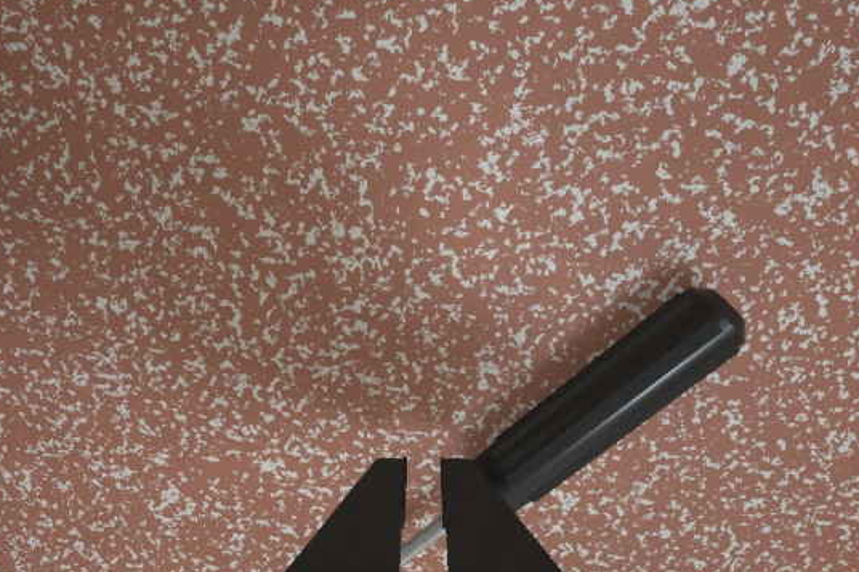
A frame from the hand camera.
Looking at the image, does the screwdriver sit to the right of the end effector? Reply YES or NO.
YES

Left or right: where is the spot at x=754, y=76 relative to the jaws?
right

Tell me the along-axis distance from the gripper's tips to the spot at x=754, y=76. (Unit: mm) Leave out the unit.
14

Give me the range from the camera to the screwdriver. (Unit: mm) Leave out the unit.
123

